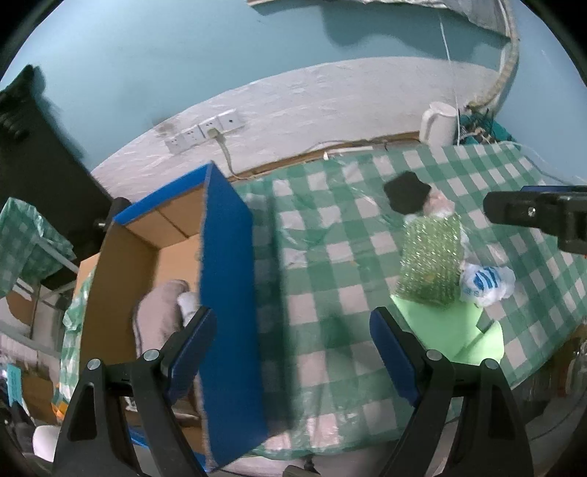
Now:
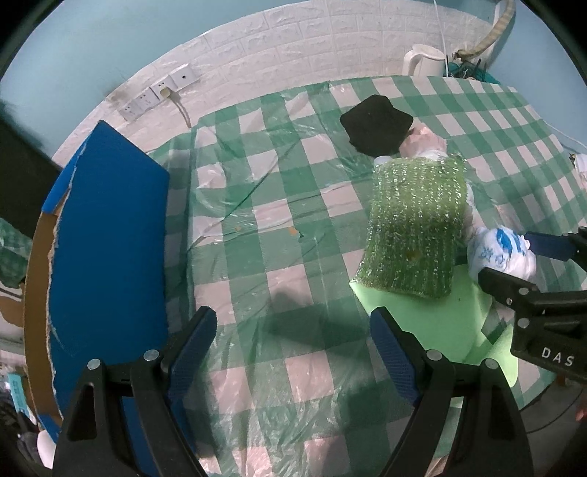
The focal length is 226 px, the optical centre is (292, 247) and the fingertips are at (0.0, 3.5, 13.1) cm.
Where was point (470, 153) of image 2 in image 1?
[471, 208]
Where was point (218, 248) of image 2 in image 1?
[303, 271]
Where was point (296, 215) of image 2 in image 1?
[355, 252]
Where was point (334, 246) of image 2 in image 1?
[380, 273]
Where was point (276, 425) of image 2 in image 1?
[343, 394]
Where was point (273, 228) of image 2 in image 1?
[341, 260]
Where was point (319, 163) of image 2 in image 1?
[368, 218]
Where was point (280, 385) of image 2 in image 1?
[346, 364]
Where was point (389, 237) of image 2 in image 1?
[414, 267]
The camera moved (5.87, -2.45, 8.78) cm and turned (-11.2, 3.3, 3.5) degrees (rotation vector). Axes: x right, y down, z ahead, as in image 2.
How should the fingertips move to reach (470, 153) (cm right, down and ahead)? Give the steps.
Same point in image 1: (471, 208)
Lens distortion: too large to triangulate
Depth ~ 18.0 cm
Right of the camera ~ 20.5 cm
Down from the camera ~ -10.7 cm
Offset = (right, down, depth) - fingertips = (20.5, -10.7, 18.0) - (0.0, 3.5, 13.1) = (20.5, -14.2, 4.9) cm
Between the fingers? no
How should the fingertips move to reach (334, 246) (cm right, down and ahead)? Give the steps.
Same point in image 1: (380, 273)
Lens distortion: too large to triangulate
Depth ~ 17.5 cm
Right of the camera = (x - centre x) * depth / focal length = (334 - 292) * 17.5 / 226 = 3.3 cm
Down from the camera = (y - centre y) * depth / focal length = (246 - 247) * 17.5 / 226 = -0.1 cm
Offset = (right, down, depth) - fingertips = (3.3, -0.1, 17.5) - (0.0, 3.5, 13.1) = (3.3, -3.6, 4.4) cm
Between the fingers? no
